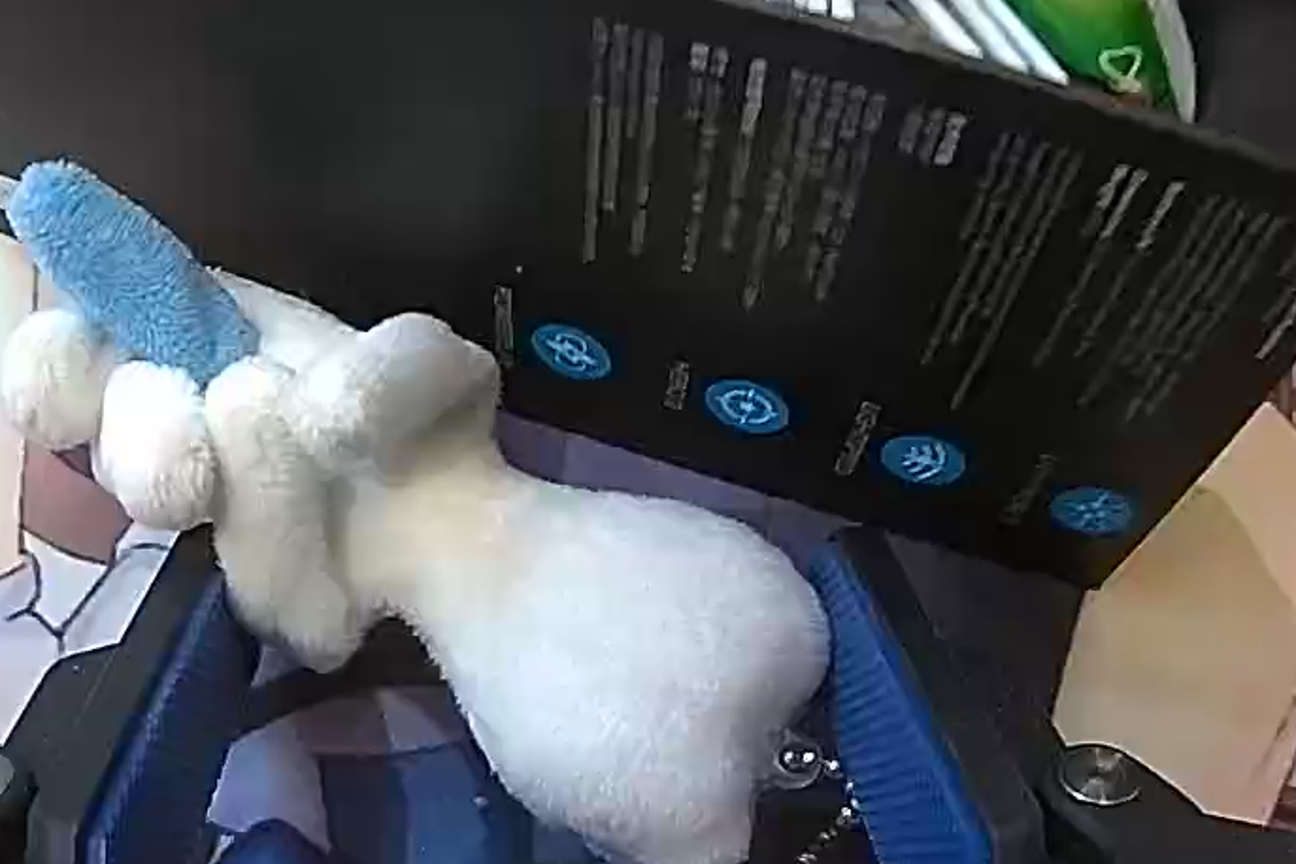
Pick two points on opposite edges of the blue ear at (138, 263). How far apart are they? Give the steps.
Physical size ≈ 1.3 cm
Edge pixels: (90, 320), (167, 229)
Size in pixels = sqrt((167 - 90)^2 + (320 - 229)^2) = 119 px
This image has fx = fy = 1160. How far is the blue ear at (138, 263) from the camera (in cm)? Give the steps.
Depth = focal length * physical size / size in pixels = 1160 * 1.3 / 119 = 12.7 cm
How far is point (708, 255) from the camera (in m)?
0.114
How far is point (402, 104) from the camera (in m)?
0.114
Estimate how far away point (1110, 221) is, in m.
0.091
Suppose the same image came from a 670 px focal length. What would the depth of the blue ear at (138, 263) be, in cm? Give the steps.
Depth = focal length * physical size / size in pixels = 670 * 1.3 / 119 = 7.3 cm
